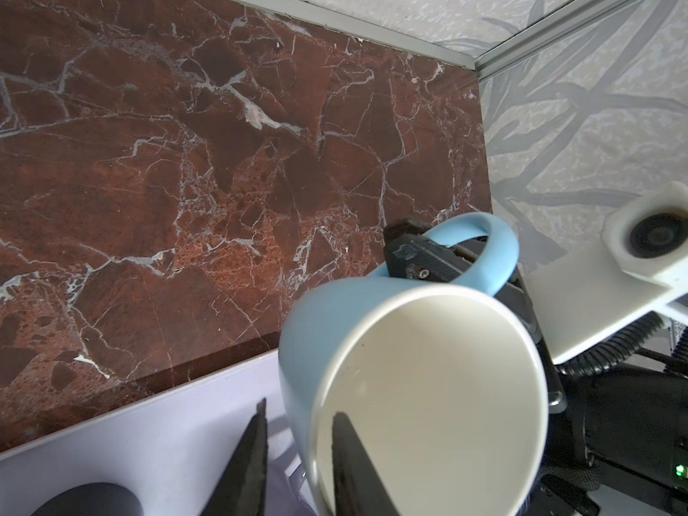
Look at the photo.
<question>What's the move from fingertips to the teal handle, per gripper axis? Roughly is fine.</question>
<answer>Getting the fingertips onto the teal handle requires moving 66 millimetres to the right, 35 millimetres up and 30 millimetres forward.</answer>
